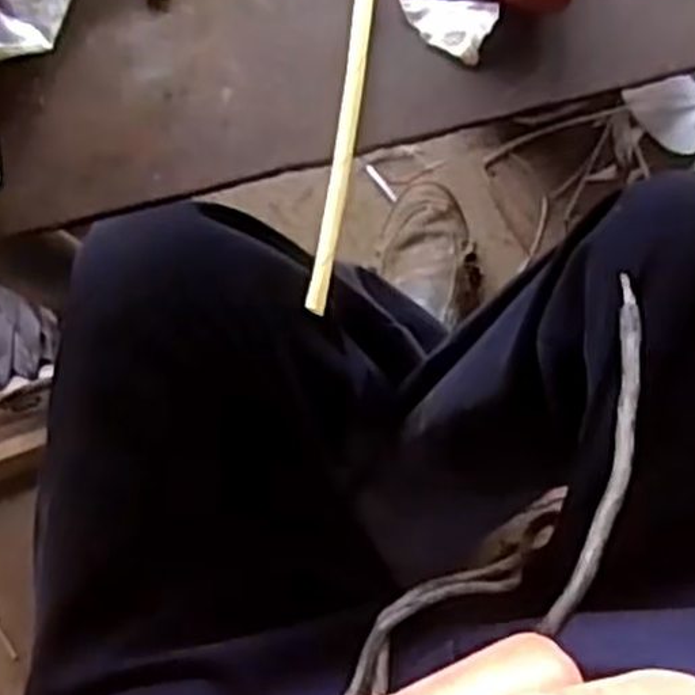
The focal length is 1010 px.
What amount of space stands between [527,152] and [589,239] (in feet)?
1.544

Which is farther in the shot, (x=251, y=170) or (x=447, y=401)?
(x=447, y=401)

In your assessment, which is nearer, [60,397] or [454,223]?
[60,397]

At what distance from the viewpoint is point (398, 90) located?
32.6cm

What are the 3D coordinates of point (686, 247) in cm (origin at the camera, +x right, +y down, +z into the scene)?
(16.3, -4.8, 49.5)

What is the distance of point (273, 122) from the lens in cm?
32.4

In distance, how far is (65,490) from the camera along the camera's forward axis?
17.68 inches

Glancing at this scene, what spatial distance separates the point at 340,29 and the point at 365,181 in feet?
2.203

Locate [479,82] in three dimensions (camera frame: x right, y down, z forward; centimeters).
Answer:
(4.2, -8.5, 32.6)

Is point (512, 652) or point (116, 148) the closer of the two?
point (512, 652)

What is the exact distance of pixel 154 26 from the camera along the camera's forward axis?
1.077 ft

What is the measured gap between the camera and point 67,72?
32.7 centimetres

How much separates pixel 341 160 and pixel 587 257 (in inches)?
10.40

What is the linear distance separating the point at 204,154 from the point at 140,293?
164 millimetres

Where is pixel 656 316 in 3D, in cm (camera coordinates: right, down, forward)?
(14.8, -1.5, 49.2)

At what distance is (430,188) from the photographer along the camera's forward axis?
3.098 feet

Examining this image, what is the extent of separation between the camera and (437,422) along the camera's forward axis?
2.166 ft

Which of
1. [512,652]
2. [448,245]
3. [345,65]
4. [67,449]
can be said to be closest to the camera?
[512,652]

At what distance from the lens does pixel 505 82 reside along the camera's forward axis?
1.069ft

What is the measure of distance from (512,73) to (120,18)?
0.421ft

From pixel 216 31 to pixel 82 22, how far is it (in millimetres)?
44

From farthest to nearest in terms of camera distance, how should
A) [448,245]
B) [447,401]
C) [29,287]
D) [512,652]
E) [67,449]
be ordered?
[448,245] > [447,401] > [29,287] > [67,449] > [512,652]

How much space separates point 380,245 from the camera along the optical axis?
37.50 inches
